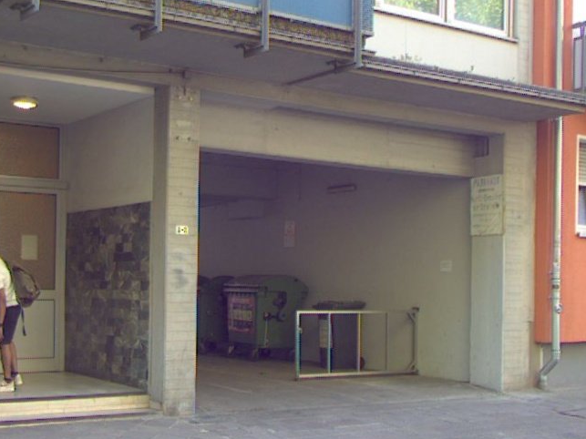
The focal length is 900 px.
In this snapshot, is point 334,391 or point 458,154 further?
point 458,154

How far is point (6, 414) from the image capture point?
8125 millimetres

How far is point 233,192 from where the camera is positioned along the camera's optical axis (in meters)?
17.2

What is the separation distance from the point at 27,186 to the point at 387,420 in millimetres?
5137

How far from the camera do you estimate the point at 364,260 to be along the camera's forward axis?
1486 centimetres

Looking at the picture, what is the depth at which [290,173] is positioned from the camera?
1644 cm

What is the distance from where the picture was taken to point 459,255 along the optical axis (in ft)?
43.8

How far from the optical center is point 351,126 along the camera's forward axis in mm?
11817

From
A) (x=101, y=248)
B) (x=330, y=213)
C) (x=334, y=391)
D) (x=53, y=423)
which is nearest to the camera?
(x=53, y=423)

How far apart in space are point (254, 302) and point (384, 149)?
4.18 meters

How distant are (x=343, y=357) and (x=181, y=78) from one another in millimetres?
6374

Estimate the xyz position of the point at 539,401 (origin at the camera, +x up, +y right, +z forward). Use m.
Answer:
(-2.15, 2.97, 11.41)

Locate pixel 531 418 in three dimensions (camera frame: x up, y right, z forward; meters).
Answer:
(-2.11, 2.57, 10.20)

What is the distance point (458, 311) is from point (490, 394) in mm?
1832

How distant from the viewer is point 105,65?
898cm

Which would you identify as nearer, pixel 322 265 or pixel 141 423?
pixel 141 423

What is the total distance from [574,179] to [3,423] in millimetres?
9479

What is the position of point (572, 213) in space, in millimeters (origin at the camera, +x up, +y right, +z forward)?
(62, 4077, 14086)

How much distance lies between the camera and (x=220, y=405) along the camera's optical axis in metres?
9.67

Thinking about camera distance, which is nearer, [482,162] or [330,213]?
[482,162]

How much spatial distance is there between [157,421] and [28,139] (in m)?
4.35

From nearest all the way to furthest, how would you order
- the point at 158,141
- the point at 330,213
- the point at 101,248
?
1. the point at 158,141
2. the point at 101,248
3. the point at 330,213

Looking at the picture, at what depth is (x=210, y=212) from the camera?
1845 centimetres
